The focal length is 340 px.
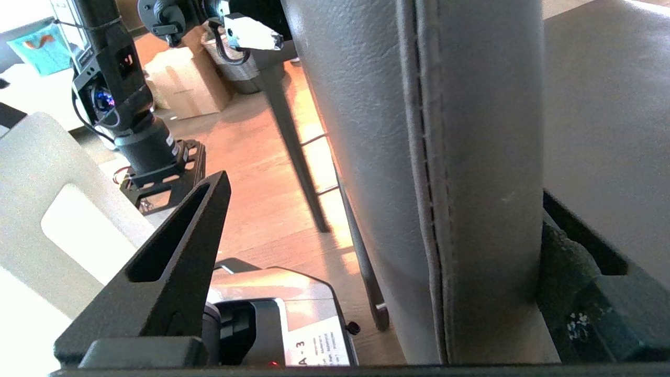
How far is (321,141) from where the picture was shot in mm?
1416

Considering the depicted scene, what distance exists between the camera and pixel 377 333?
2.460 feet
